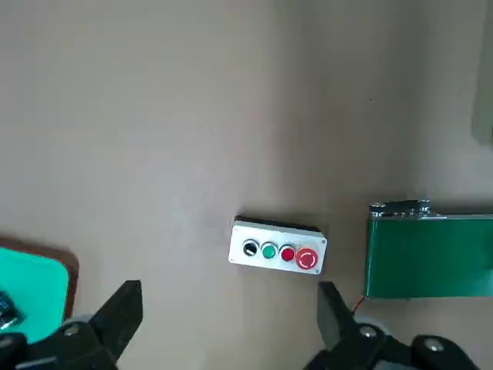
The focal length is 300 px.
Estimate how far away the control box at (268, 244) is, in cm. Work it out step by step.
Actual span ≈ 16.8 cm
Edges: (231, 239), (324, 252)
Apparent span = √((324 - 231)² + (252 - 239)²) = 94 px
Distance = focal length × actual span / apparent span = 300 × 16.8 / 94 = 53.6 cm
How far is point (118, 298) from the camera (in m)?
0.12
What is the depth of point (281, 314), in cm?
63.1
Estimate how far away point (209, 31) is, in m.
0.53
